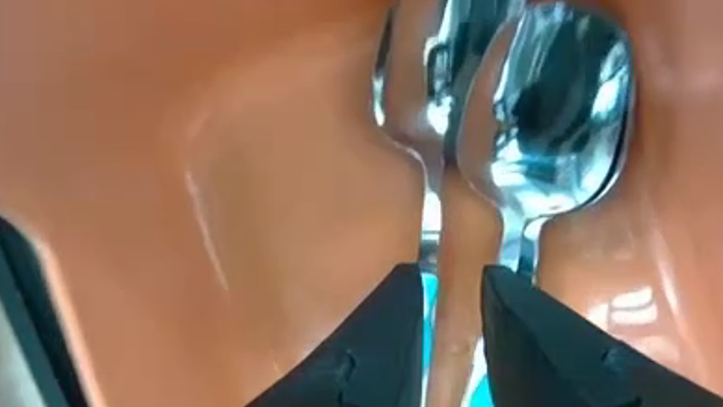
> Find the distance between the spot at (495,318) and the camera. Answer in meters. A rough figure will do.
Relative to the camera, the spot at (495,318) sits at a depth of 0.09 meters.
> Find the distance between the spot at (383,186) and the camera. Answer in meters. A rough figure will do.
Relative to the camera, the spot at (383,186) sits at a depth of 0.16 meters.
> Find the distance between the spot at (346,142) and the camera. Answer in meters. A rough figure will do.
Relative to the camera, the spot at (346,142) sits at a depth of 0.16 meters.
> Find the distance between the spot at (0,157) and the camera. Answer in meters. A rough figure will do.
Relative to the camera, the spot at (0,157) sits at a depth of 0.12 meters.
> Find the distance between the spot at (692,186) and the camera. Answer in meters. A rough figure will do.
Relative to the camera, the spot at (692,186) sits at a depth of 0.14 meters.
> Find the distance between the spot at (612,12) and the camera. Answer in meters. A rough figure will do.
Relative to the camera, the spot at (612,12) sits at a depth of 0.14 meters.
